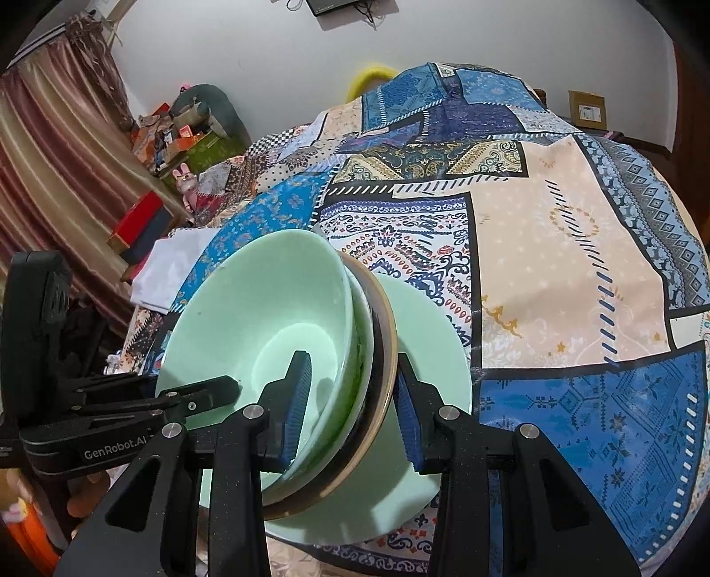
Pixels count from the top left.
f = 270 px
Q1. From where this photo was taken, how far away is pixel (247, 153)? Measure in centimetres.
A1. Somewhere near 97.1 cm.

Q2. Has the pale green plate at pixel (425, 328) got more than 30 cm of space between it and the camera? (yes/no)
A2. No.

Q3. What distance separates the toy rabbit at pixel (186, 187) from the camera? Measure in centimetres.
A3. About 90.4 cm.

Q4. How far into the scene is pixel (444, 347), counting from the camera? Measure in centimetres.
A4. Looks like 14.1 cm.

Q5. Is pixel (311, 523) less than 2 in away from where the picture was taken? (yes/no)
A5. No.

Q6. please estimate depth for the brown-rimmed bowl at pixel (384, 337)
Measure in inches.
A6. Roughly 4.2 in from the viewpoint.

